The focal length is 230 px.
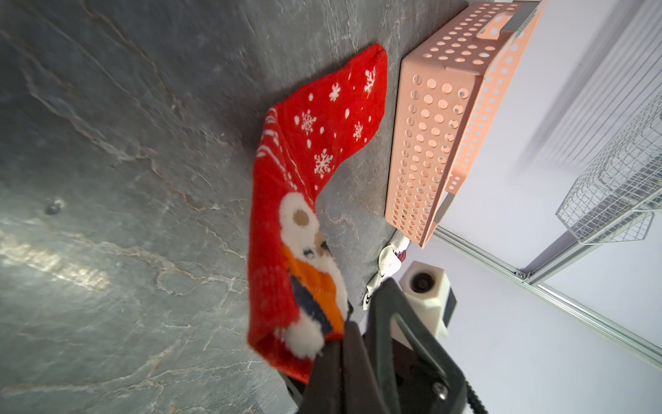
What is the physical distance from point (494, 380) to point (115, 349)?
0.938m

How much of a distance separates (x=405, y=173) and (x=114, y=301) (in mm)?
304

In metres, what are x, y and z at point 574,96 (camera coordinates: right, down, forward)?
(0.462, -0.194, 0.445)

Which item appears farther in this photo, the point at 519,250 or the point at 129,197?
the point at 519,250

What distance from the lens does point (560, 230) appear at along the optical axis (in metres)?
0.633

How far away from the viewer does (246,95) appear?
0.128m

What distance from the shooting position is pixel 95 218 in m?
0.100

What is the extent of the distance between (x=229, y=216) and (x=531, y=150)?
68.2cm

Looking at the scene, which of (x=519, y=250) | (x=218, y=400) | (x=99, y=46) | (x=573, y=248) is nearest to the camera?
(x=99, y=46)

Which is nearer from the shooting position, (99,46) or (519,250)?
(99,46)

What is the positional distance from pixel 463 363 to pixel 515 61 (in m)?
0.791

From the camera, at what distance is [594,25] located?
0.377 meters

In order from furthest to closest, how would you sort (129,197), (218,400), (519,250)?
(519,250) > (218,400) > (129,197)

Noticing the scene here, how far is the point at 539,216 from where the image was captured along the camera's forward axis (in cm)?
64.8

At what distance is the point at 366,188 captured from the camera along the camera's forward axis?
313mm

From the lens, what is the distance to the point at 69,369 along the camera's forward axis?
0.119 m

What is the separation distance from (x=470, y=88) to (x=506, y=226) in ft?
2.305

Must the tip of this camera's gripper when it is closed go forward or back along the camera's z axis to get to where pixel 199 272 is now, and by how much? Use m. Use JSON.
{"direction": "forward", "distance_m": 0.060}

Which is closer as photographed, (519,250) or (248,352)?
(248,352)

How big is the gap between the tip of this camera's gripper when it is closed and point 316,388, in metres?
0.034

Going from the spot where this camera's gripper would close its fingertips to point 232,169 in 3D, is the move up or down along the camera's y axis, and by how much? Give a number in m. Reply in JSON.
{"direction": "up", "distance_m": 0.070}

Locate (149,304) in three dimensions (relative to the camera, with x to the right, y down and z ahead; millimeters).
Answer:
(-109, 56, 137)

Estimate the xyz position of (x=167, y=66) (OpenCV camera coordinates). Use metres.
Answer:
(-0.069, -0.053, 0.096)

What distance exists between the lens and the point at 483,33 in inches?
9.22

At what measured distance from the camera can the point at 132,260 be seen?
0.119m

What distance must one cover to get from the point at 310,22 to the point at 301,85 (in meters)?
0.033

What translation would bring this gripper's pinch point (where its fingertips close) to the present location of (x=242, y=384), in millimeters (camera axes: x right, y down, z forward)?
(-110, 155, 186)
